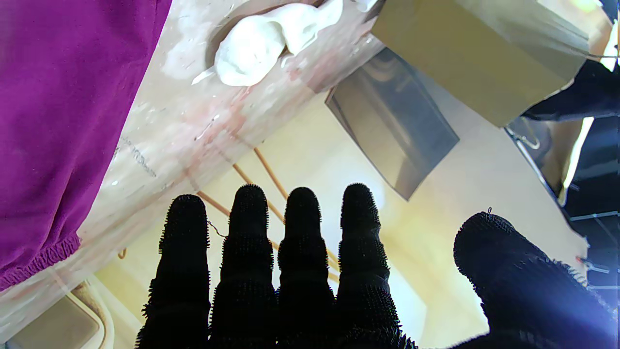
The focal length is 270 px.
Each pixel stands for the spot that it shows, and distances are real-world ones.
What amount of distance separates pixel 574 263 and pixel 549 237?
0.570 feet

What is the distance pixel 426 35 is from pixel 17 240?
0.52 metres

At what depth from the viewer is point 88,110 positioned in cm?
14.2

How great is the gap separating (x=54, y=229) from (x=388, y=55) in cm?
89.4

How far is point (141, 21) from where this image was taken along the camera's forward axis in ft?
0.42

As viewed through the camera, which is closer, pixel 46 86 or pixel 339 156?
pixel 46 86

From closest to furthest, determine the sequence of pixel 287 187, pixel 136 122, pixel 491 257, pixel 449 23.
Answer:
1. pixel 491 257
2. pixel 136 122
3. pixel 449 23
4. pixel 287 187

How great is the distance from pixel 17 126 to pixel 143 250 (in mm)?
454

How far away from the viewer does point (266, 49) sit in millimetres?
230

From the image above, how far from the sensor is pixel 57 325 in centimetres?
42.7

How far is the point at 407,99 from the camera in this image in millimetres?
854

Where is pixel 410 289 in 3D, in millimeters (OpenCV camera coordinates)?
(271, 288, 686)

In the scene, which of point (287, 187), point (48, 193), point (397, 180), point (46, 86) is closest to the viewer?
point (46, 86)

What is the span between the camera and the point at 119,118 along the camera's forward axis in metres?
0.17

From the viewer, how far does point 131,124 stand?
199mm

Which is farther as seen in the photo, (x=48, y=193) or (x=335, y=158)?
(x=335, y=158)

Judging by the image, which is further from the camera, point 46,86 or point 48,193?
point 48,193

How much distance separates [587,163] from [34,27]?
3.60 metres

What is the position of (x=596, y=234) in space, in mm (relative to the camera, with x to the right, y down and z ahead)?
(2846, 551, 2534)

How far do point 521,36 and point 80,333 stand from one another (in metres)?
0.81

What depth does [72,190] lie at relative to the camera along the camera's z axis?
19.3 cm

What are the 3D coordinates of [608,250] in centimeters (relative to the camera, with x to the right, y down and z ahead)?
(294.3, 70.9, 251.5)

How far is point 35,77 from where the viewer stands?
11.3 cm
